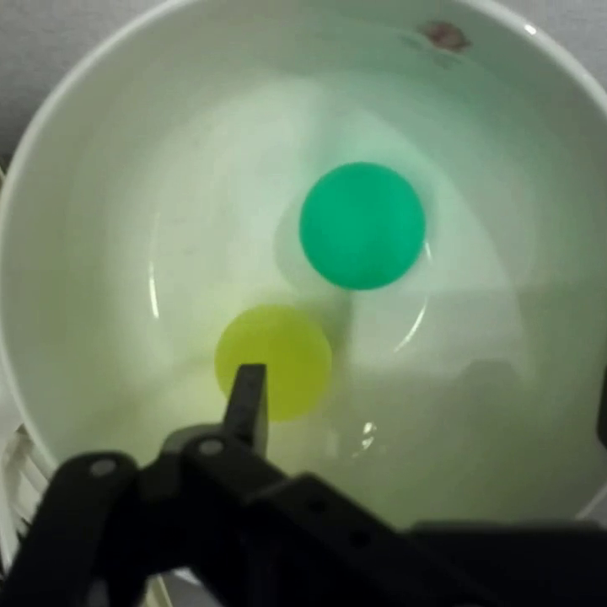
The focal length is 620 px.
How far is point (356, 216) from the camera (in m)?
0.203
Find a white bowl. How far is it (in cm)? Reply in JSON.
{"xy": [148, 212], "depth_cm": 21.0}
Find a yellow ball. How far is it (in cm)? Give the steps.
Pixel: (296, 367)
Edges: (225, 328), (325, 388)
Size in pixels = sqrt((325 - 225)^2 + (388 - 328)^2) = 117 px
True size: about 4.2 cm
Distance = focal length * true size / size in pixels = 620 * 4.2 / 117 = 22.3 cm
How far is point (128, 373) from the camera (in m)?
0.217
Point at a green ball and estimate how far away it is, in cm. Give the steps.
Pixel: (362, 227)
Edges: (362, 162), (362, 290)
Size in pixels = 290 - 162 = 128 px
True size: about 4.3 cm
Distance = focal length * true size / size in pixels = 620 * 4.3 / 128 = 20.8 cm
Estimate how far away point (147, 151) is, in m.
0.196
